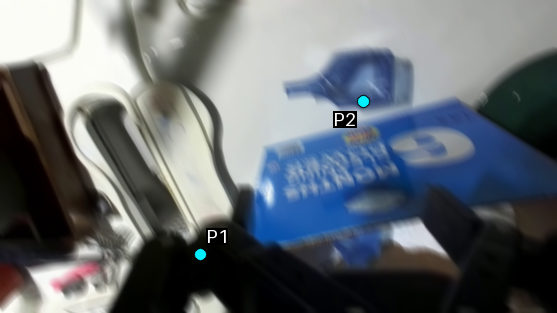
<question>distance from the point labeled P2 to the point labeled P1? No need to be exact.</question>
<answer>35 cm</answer>
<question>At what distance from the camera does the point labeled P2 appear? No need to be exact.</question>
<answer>42 cm</answer>
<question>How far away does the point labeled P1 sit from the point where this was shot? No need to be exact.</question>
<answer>11 cm</answer>
